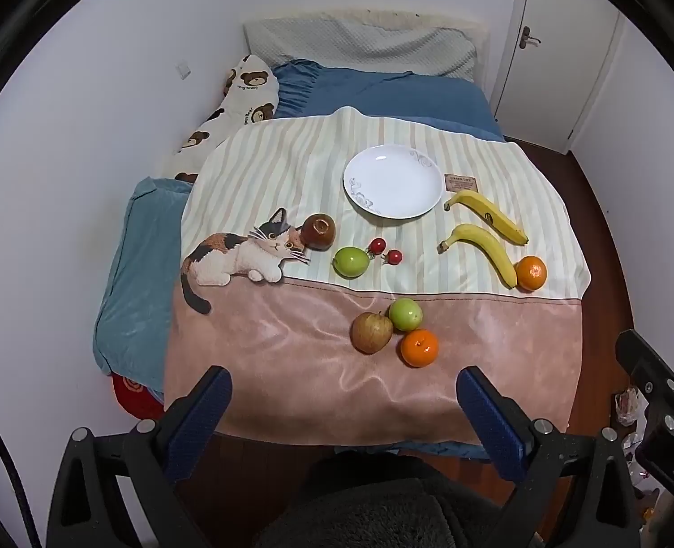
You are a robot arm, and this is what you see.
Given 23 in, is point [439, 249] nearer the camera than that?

yes

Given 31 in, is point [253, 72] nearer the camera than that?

no

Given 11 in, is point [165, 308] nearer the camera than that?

no

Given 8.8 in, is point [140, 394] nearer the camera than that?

no

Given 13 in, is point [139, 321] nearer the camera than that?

no

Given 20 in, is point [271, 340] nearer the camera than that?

yes

